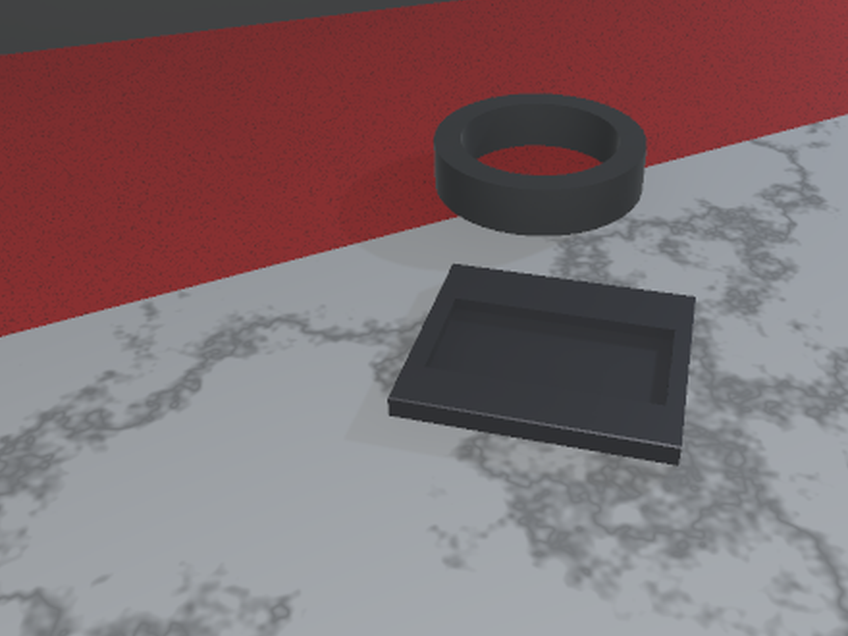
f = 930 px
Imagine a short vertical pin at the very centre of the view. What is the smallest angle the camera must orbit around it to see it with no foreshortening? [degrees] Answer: 38
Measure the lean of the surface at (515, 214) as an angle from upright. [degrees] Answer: 0
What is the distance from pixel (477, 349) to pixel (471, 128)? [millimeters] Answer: 153
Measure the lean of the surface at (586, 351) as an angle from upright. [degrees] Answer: 90
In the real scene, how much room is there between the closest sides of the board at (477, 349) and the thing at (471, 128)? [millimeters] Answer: 40
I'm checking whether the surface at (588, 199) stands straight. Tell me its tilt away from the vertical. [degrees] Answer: 0
